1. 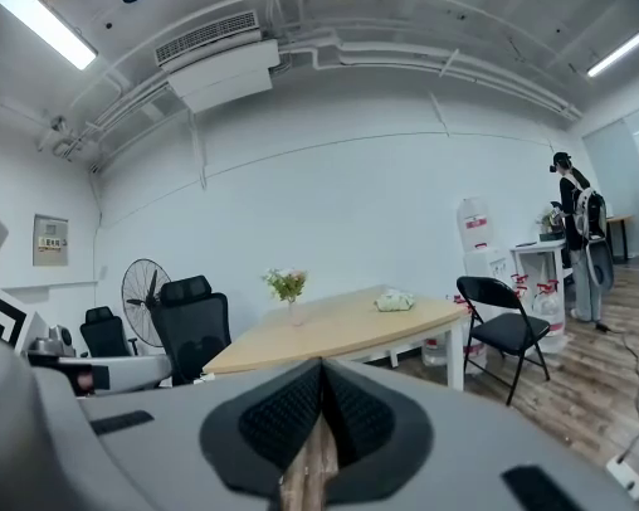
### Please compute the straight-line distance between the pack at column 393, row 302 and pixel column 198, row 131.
~2.37 m

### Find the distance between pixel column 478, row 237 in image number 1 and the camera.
~1.34 m

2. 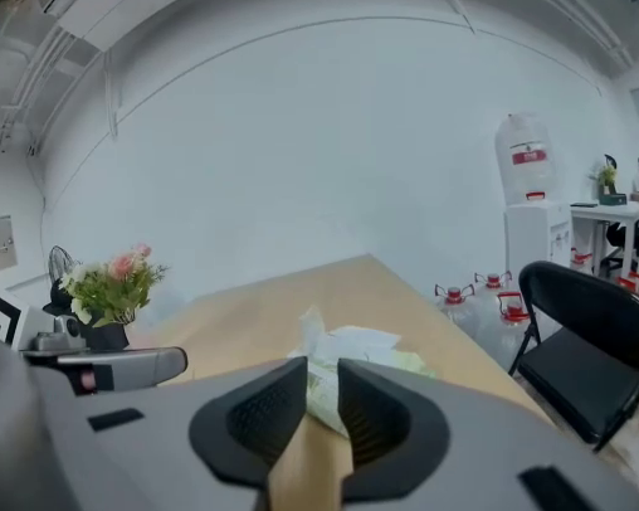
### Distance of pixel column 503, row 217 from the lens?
~0.80 m

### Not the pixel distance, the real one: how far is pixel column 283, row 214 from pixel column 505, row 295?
~1.06 m

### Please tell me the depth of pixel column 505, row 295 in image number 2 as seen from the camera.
~0.58 m

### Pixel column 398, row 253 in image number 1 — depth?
~1.55 m

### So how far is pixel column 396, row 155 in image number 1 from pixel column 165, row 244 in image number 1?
~2.41 m

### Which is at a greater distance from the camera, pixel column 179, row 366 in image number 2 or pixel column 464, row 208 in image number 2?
pixel column 464, row 208 in image number 2

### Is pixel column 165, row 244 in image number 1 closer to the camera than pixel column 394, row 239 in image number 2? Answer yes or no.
no

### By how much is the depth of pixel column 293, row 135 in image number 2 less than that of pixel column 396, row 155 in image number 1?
0.78 m

